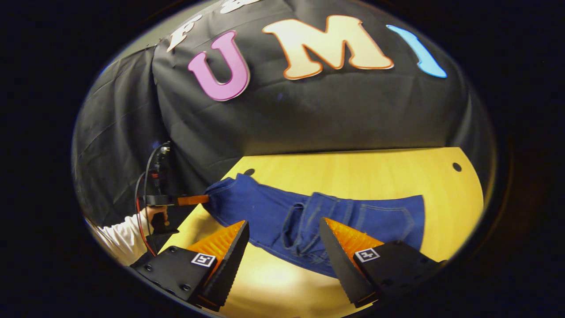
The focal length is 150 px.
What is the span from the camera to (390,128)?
399 millimetres

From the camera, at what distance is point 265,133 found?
58.8 cm

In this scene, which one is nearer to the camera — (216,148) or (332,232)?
(332,232)

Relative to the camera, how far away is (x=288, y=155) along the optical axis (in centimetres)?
65.2

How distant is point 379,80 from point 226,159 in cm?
84.2

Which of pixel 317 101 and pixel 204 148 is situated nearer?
pixel 317 101

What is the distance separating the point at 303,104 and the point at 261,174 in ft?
1.21

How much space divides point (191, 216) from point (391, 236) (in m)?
0.71

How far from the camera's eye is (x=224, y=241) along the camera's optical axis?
0.10m

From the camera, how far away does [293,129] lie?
1.775 feet

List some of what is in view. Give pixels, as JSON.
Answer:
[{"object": "white sleeve", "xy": [121, 238]}]

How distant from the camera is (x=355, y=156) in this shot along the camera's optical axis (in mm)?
502

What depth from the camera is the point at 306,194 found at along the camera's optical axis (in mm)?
451

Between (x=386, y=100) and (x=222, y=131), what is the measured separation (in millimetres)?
710

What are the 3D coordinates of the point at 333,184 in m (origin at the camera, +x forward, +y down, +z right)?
(0.446, 0.084, 0.166)

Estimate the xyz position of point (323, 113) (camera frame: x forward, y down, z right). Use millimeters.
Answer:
(461, -194, 142)

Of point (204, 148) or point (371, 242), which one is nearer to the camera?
point (371, 242)

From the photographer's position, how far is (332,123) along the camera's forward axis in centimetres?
47.5
